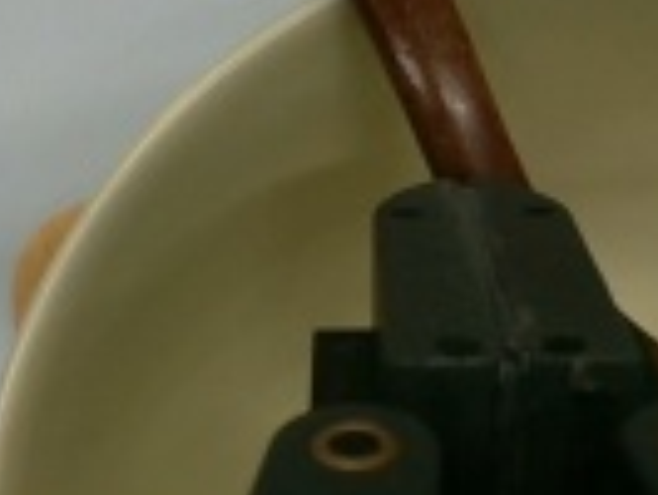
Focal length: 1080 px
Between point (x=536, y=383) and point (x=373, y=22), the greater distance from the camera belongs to point (x=373, y=22).
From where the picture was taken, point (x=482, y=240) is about 9.5 cm away.
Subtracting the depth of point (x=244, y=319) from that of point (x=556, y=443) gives -5.0 cm.
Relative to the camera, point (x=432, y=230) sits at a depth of 9.8 cm.
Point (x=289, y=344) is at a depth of 13.1 cm.
